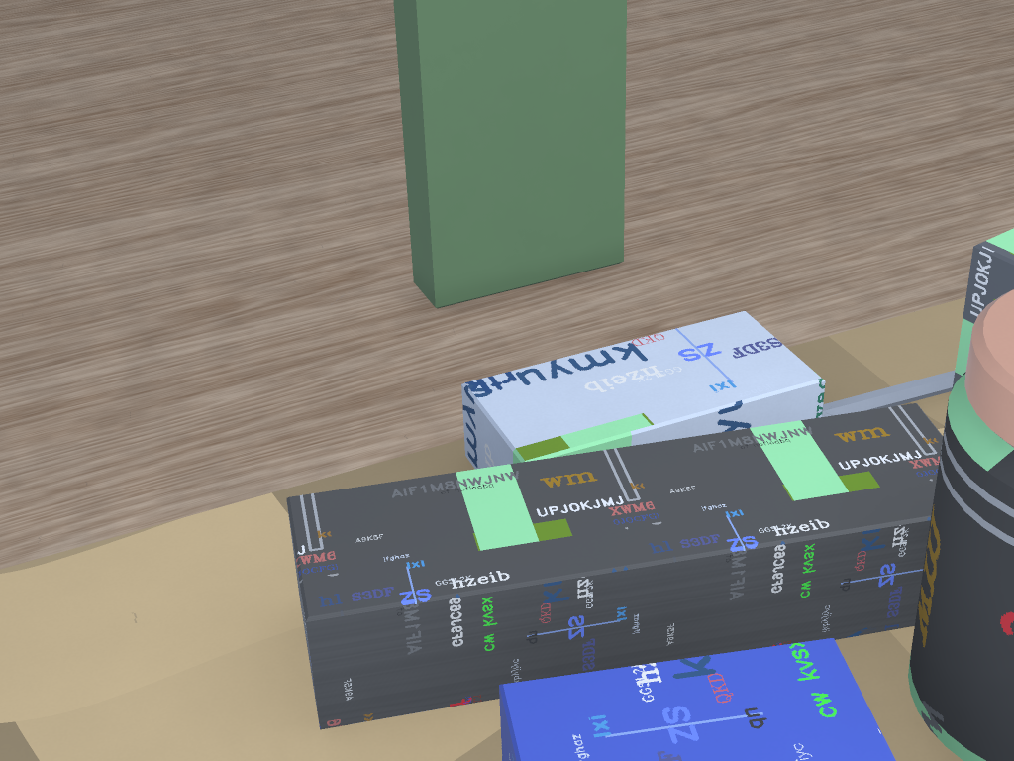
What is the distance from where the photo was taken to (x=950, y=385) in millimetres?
480

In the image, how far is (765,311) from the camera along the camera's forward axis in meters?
1.857

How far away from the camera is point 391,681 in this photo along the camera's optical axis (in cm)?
36.5

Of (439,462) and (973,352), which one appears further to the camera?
(439,462)

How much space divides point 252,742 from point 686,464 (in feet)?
0.418

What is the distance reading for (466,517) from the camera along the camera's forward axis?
379 mm

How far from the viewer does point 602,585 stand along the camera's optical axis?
1.190 ft

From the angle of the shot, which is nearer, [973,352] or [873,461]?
[973,352]

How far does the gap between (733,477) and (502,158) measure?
145.5 centimetres

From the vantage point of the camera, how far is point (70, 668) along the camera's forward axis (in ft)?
1.279

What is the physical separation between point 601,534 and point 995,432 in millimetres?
101

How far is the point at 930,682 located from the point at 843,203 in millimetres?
1803

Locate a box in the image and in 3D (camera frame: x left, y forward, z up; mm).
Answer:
[640,393], at (-38, 439, -4)

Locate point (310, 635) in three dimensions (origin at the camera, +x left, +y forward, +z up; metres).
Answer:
(0.045, 0.352, -0.058)

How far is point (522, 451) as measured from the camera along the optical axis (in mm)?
417

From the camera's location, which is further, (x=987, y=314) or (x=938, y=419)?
(x=938, y=419)

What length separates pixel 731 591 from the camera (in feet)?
1.222

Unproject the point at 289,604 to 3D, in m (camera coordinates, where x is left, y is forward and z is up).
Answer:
(0.057, 0.408, -0.059)
